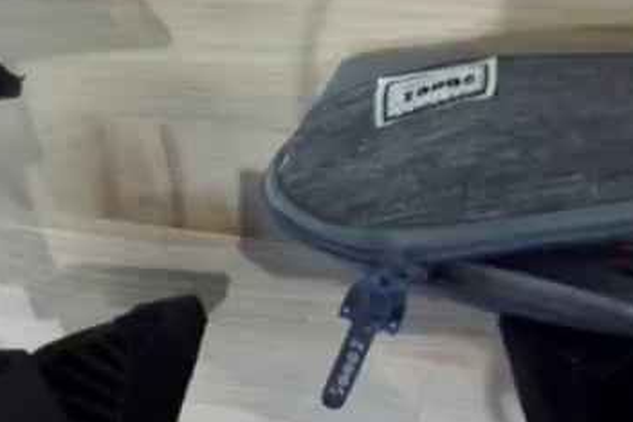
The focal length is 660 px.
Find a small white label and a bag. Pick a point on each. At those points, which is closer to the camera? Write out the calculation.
Small white label: at (426, 89), depth ≈ 19.6 cm
Bag: at (475, 174), depth ≈ 16.7 cm
Compare the depths: 16.7 < 19.6
Answer: bag
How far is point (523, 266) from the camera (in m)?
0.19
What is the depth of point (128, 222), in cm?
29.5
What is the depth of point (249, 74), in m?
0.25
